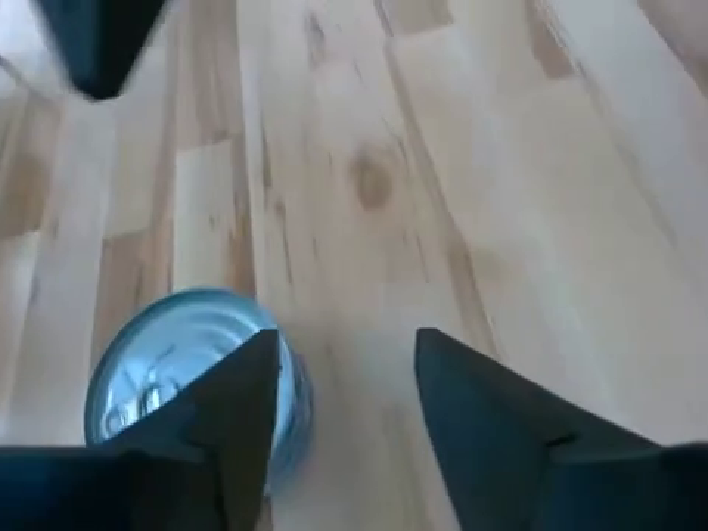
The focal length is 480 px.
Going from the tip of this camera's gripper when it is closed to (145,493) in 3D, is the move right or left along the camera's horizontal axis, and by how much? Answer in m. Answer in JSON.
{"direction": "left", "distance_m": 0.016}

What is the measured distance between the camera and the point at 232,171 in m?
0.261

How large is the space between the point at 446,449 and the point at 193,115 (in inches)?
10.27

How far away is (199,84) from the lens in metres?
0.299

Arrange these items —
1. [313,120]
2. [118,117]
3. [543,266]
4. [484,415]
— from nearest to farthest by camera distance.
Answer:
[484,415], [543,266], [313,120], [118,117]

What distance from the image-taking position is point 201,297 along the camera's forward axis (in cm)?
18.7

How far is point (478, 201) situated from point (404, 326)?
6.9 centimetres

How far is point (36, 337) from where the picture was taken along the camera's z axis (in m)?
0.233

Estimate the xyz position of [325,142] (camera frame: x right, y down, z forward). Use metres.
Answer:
(-0.016, -0.066, 0.258)

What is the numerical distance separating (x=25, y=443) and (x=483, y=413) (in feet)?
0.742

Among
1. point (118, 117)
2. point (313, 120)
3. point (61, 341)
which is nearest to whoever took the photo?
point (61, 341)

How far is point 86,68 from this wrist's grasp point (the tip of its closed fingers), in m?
0.098

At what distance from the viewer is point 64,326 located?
233mm

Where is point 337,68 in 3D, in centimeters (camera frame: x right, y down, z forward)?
(-1.1, -11.6, 28.2)

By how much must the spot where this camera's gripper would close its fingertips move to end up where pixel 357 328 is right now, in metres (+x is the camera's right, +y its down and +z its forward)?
(0.001, 0.007, 0.098)

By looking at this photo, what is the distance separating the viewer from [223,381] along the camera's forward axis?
0.246 ft

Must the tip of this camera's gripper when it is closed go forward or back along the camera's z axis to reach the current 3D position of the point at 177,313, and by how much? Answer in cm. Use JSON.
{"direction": "forward", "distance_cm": 7.6}

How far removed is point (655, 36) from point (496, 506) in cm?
26.6

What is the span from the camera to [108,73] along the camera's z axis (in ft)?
0.391

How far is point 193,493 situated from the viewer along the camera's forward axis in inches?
1.87

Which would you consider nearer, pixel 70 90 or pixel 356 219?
pixel 356 219

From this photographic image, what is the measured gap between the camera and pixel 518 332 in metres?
0.196

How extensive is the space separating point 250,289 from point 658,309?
0.169 m

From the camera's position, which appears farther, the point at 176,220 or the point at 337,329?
the point at 176,220

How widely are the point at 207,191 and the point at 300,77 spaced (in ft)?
0.297

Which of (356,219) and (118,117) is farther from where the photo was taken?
(118,117)

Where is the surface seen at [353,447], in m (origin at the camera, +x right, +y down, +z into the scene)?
(-0.001, 0.071, 0.186)
